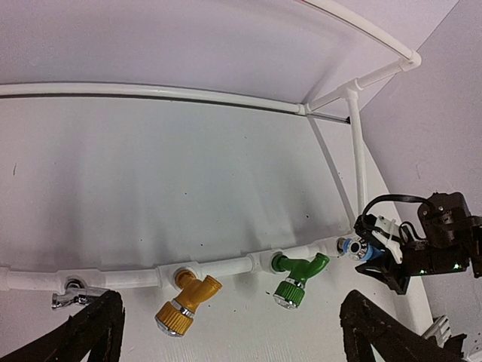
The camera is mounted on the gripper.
Operator: How much do the fingers need to go left or right to get in line with the green plastic faucet at (288, 296)? I need it in cm. Round it.
Robot: 7 cm to the right
Operator: What is the depth gap between the gripper fingertips and the green plastic faucet at (288, 296), along the approach direction only? I need it in cm. Round it.
Robot: 14 cm
Operator: What about the pipe at (160, 277), within 50 cm of the jaw tips? Yes or no?
Robot: Yes
